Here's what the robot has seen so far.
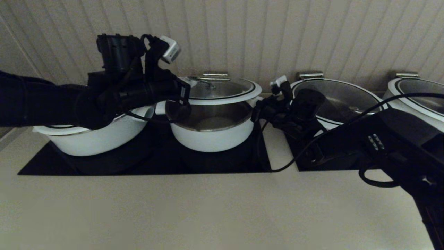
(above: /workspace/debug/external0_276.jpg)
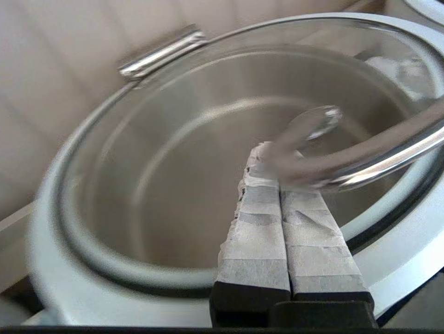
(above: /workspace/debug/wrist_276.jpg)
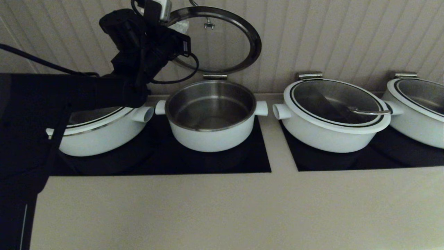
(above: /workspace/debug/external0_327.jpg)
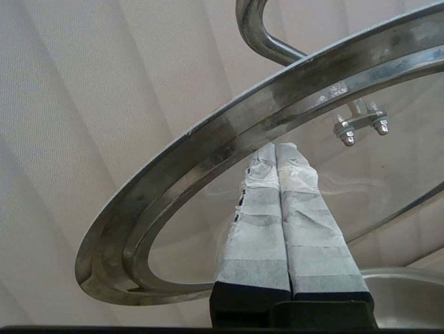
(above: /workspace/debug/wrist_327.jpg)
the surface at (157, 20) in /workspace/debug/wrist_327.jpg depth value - 0.287 m
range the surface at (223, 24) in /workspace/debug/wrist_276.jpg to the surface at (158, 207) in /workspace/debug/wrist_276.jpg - 0.277 m
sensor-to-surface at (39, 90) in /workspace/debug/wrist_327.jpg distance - 0.290 m
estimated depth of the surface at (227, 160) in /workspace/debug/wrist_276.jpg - 0.390 m
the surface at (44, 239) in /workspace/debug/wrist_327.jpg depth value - 0.338 m
